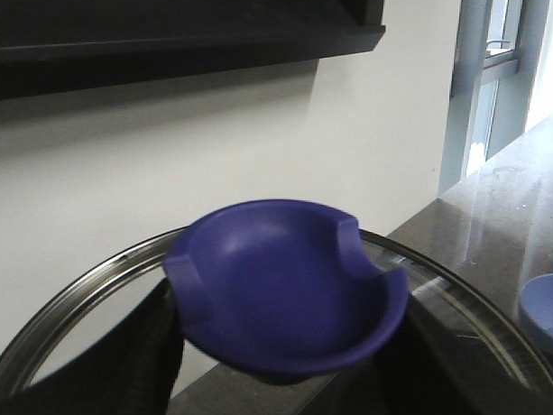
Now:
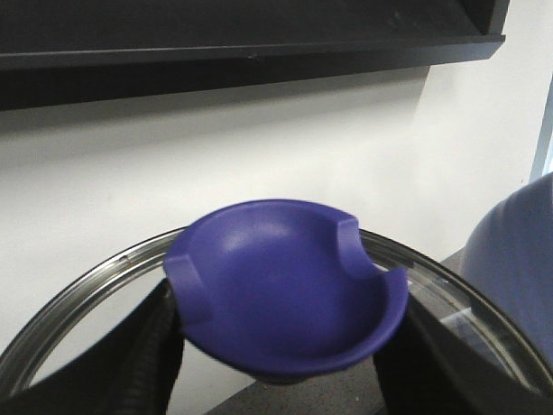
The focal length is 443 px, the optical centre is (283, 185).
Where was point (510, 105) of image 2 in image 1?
[411, 95]
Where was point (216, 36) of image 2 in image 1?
[0, 35]
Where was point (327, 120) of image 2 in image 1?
[201, 123]
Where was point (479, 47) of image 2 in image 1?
[356, 38]
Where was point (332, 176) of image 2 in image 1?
[216, 183]
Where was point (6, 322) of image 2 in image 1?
out of view
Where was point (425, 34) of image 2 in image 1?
[292, 27]
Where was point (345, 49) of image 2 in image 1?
[187, 45]
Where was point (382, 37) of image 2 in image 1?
[239, 31]
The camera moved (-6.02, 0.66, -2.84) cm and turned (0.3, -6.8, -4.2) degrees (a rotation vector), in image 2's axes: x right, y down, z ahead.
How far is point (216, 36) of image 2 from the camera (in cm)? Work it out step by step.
Same point in image 1: (0, 35)
Lens distortion: small
With the camera's turn undone = (0, 35) rotated by (-0.3, 6.8, 4.2) degrees = (80, 30)
Disparity in x = 80 − 216 = -136 px
Pixels from centre = 80 − 283 = -203 px
Depth = (focal length × move right − pixels from centre × move ahead) / disparity = (443 × (-6.02) − (-203) × (-2.84)) / (-136) = (-2666.86 − 576.52) / (-136) = -3243.38 / (-136) = 23.8 cm
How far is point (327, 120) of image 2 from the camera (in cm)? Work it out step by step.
Same point in image 1: (201, 123)
Lens distortion: small
With the camera's turn undone = (201, 123) rotated by (-0.3, 6.8, 4.2) degrees = (259, 122)
Disparity in x = 259 − 327 = -68 px
Pixels from centre = 259 − 283 = -24 px
Depth = (focal length × move right − pixels from centre × move ahead) / disparity = (443 × (-6.02) − (-24) × (-2.84)) / (-68) = (-2666.86 − 68.16) / (-68) = -2735.02 / (-68) = 40.2 cm
